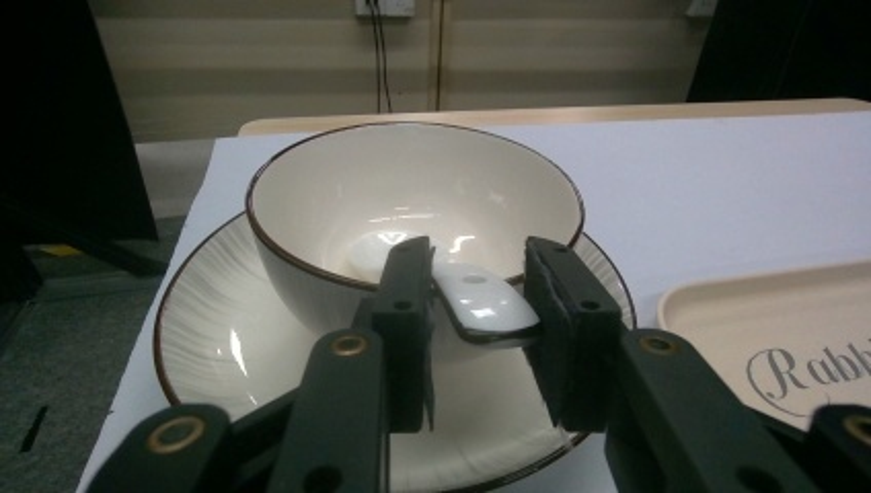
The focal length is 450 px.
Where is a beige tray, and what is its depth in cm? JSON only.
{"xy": [775, 325], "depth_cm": 20.8}
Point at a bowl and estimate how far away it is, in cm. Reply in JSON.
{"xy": [401, 179], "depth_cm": 20.2}
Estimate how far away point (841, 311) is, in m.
0.218
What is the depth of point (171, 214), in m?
1.370
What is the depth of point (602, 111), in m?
0.508
